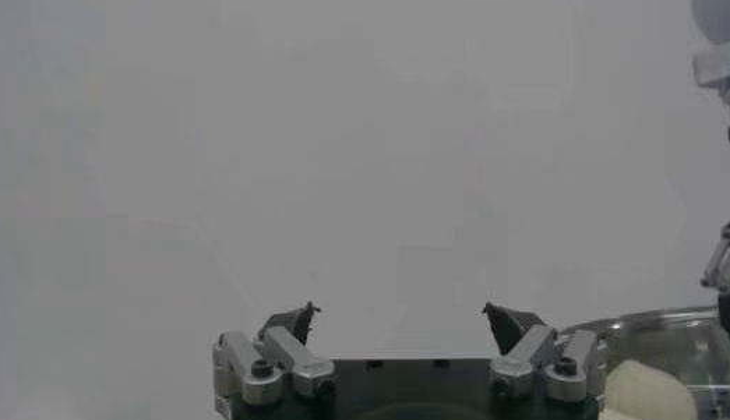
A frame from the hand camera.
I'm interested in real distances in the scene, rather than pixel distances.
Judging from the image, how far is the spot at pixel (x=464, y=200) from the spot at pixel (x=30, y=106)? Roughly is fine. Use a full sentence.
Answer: The straight-line distance between the spot at pixel (x=464, y=200) and the spot at pixel (x=30, y=106) is 642mm.
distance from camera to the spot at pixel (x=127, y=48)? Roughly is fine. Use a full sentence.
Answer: The estimated depth of the spot at pixel (x=127, y=48) from the camera is 669mm.
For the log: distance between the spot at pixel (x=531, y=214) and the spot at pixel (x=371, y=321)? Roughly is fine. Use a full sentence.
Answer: The Euclidean distance from the spot at pixel (x=531, y=214) to the spot at pixel (x=371, y=321) measures 266mm.
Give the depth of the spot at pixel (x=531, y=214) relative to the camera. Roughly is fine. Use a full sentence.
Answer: The camera sees the spot at pixel (x=531, y=214) at a depth of 627mm.
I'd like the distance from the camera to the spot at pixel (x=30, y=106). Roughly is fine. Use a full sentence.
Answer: The camera sees the spot at pixel (x=30, y=106) at a depth of 675mm.
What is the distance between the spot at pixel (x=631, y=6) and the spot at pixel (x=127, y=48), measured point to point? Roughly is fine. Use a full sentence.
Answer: The distance separating the spot at pixel (x=631, y=6) and the spot at pixel (x=127, y=48) is roughly 720mm.
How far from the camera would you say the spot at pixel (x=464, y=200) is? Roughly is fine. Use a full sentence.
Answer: From the viewpoint of this photo, the spot at pixel (x=464, y=200) is 635mm away.
